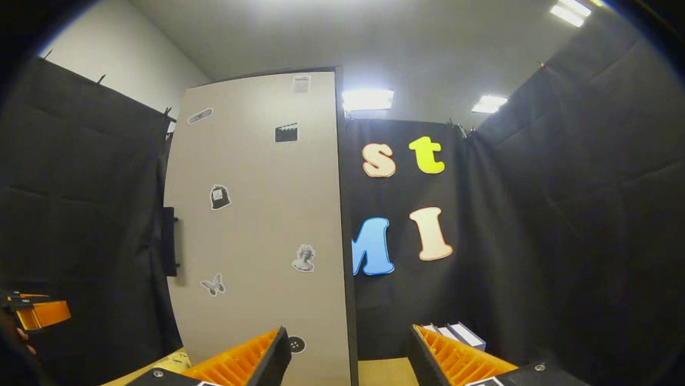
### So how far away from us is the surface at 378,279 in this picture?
About 96.9cm.

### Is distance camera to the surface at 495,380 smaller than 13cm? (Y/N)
Y.

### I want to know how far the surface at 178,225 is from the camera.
About 41.0cm.

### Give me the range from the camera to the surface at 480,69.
About 200.8cm.

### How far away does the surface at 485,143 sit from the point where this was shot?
About 107.1cm.

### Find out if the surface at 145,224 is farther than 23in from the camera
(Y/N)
Y.

